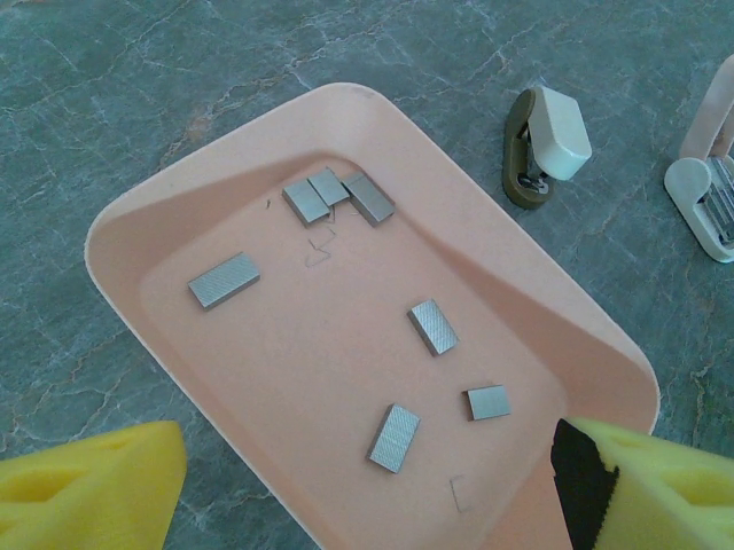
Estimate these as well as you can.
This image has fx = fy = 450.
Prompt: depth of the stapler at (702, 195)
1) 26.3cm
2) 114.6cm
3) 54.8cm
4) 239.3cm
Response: 1

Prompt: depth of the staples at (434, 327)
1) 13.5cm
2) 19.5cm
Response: 2

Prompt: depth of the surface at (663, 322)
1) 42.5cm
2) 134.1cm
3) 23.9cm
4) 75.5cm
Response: 3

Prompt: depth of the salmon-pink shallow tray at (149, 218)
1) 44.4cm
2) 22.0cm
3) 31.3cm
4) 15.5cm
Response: 4

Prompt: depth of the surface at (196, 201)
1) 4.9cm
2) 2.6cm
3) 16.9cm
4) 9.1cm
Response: 3

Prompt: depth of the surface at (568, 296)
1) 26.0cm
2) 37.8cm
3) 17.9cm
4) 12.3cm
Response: 3

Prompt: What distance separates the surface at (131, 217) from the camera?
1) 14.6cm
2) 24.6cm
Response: 1

